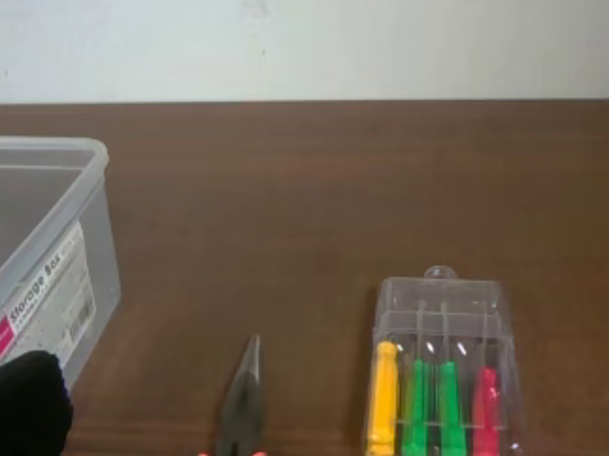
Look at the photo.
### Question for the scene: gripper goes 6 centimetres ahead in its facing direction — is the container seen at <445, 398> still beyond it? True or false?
true

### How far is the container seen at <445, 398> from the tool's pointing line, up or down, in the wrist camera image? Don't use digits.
sixteen centimetres down

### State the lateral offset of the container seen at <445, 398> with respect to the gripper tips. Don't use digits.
four centimetres right

